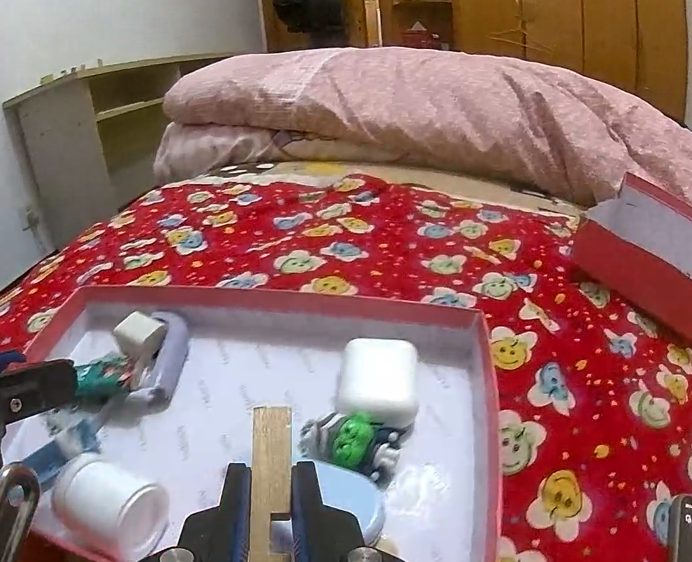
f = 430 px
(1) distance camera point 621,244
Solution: About 323mm from the camera.
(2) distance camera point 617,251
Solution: About 329mm from the camera.
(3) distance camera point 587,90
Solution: About 668mm from the camera.
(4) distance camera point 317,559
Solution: About 72mm from the camera.
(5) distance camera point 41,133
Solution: About 1151mm from the camera.
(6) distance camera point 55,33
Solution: About 1198mm from the camera.
